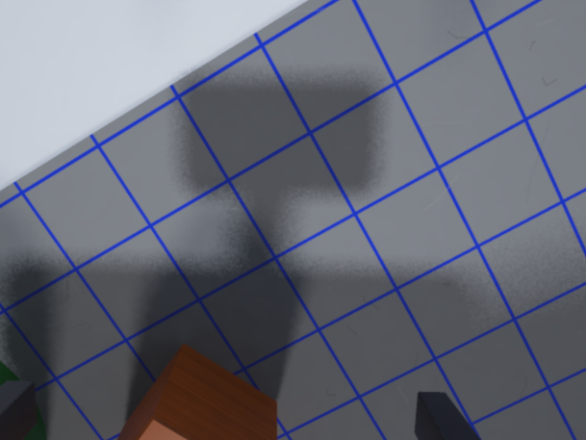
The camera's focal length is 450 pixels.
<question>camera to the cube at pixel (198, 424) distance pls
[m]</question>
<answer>About 0.14 meters.</answer>
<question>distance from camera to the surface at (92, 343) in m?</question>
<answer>About 0.17 meters.</answer>
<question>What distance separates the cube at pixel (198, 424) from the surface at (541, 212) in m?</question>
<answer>About 0.14 meters.</answer>
